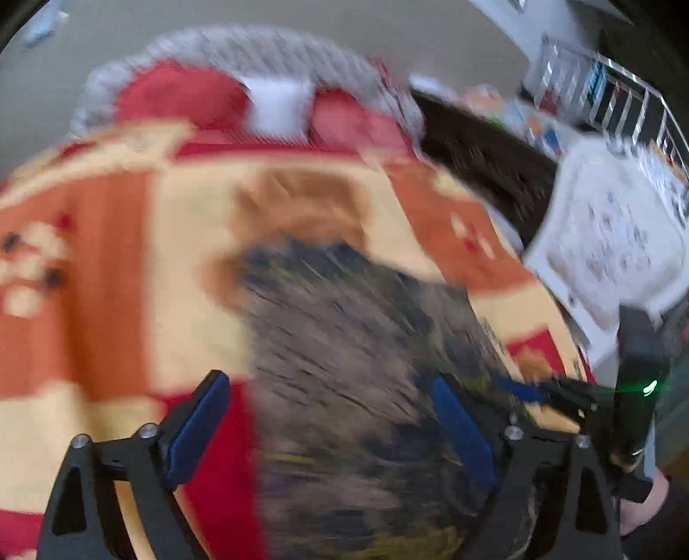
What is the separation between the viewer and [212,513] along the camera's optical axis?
0.299 feet

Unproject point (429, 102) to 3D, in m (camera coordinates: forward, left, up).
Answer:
(1.177, -0.460, 0.943)

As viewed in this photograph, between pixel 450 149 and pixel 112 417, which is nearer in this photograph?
pixel 112 417

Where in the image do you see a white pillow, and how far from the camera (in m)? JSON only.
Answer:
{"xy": [279, 105], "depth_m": 0.684}

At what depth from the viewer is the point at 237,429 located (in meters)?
0.133

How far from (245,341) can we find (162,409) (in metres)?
0.075

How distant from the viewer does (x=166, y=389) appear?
13.2 cm

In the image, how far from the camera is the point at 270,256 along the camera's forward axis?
0.235 m

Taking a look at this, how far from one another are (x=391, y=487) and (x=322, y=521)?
46 millimetres

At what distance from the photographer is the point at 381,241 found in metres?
0.296

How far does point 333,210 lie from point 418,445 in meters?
0.238

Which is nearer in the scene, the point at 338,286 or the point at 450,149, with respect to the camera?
the point at 338,286

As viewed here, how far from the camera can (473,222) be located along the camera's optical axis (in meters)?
0.525

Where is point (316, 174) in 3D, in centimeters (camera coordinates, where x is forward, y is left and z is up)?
(30.8, 3.2, 12.6)

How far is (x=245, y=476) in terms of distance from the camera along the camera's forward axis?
0.114 m

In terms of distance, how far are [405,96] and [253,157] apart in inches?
41.21

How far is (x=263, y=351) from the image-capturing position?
0.570ft

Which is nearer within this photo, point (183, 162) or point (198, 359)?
point (198, 359)
